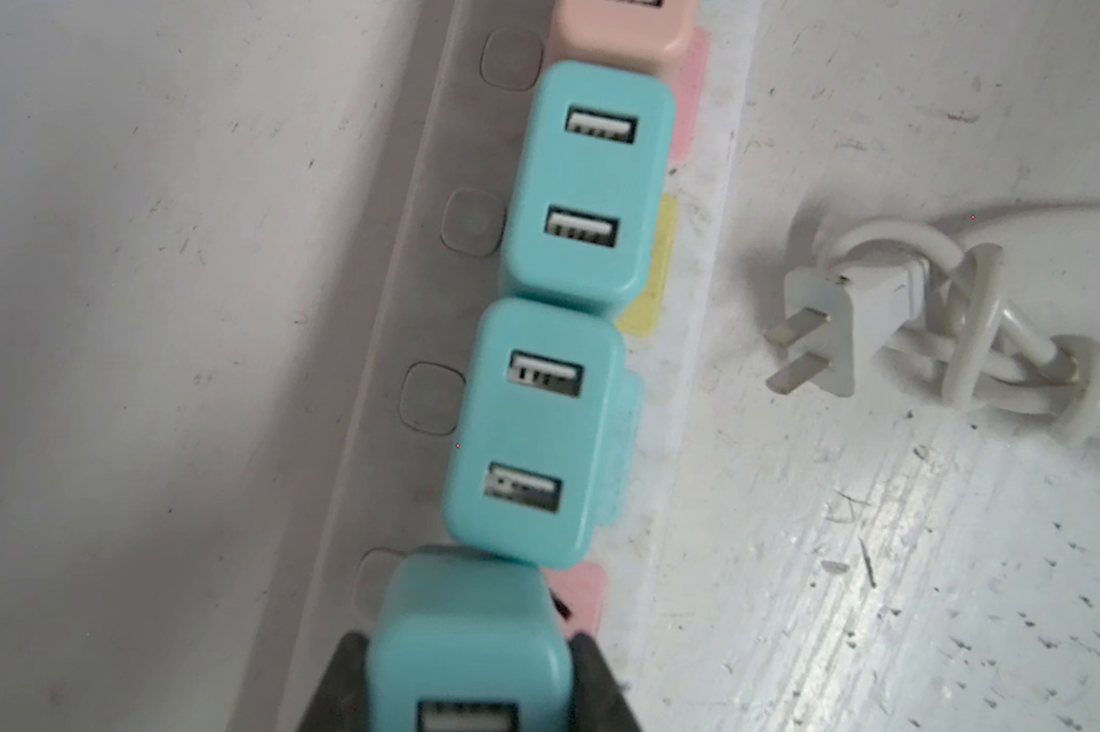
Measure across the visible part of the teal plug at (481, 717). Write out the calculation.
True span ≈ 2.5 cm
Endpoints: (368, 716), (569, 719)
Span in the image = sqrt((569 - 368)^2 + (719 - 716)^2) = 201 px
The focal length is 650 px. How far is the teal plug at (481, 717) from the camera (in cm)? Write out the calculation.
Depth = focal length * true span / span in the image = 650 * 2.5 / 201 = 8.1 cm
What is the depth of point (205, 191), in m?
0.200
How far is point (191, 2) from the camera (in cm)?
21.0
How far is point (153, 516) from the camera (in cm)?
18.7
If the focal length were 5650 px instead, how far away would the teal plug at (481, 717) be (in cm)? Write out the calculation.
Depth = focal length * true span / span in the image = 5650 * 2.5 / 201 = 70.3 cm
